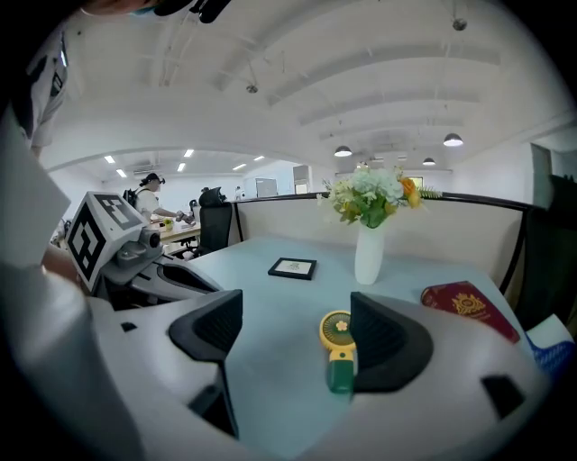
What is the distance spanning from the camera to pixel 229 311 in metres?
0.068

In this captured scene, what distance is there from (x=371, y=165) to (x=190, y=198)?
7520 mm

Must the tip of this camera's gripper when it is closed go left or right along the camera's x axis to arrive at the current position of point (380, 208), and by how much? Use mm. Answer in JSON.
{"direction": "right", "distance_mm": 197}

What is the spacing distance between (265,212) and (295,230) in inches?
11.01

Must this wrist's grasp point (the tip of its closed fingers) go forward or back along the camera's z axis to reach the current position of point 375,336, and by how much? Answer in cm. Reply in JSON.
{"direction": "back", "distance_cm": 5.5}

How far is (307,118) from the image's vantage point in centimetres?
356.9

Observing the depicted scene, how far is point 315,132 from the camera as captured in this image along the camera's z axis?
4.251 meters

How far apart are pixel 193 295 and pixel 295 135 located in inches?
201.40

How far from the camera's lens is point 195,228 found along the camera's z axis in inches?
54.96

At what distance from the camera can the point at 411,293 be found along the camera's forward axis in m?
0.279

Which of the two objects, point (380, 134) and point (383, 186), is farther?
point (380, 134)

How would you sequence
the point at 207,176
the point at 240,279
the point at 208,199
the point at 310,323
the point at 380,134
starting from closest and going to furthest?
the point at 310,323 < the point at 240,279 < the point at 208,199 < the point at 380,134 < the point at 207,176

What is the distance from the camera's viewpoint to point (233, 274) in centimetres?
46.3

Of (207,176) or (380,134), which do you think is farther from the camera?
(207,176)

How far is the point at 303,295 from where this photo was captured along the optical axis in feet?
1.129

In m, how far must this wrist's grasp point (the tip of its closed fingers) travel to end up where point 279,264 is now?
0.411

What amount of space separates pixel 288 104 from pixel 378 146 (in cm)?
386.4

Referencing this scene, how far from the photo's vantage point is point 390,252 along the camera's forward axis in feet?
1.688

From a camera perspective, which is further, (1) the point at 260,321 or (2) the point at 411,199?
(1) the point at 260,321

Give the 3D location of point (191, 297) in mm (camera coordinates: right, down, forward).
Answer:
(-99, 68, 105)

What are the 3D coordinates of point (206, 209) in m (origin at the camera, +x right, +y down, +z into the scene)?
(-0.835, -0.173, 1.171)

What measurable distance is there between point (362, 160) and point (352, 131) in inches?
63.03

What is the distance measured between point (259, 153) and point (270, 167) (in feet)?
7.329

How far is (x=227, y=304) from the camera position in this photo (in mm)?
68

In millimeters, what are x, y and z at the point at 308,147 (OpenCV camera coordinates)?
(565, -3036, 4687)

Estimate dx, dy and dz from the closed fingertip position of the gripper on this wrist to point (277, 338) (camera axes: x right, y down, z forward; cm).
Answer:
(-2.6, 16.7, 11.5)

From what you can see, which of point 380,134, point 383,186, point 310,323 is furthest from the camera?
point 380,134
